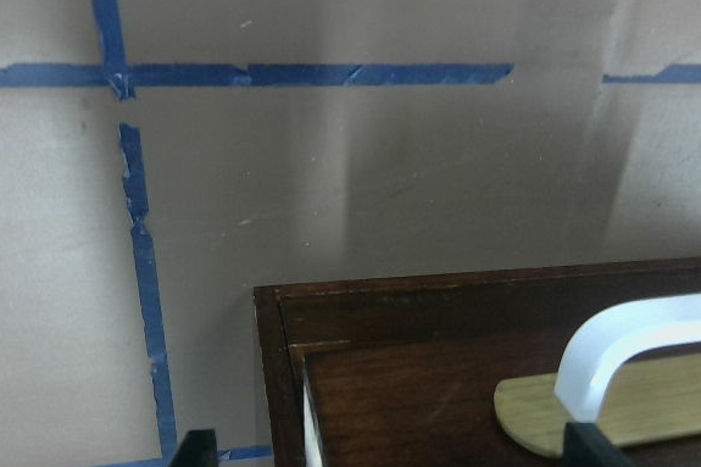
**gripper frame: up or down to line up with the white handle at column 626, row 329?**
up

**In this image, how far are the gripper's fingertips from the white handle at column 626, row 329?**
9.1 cm

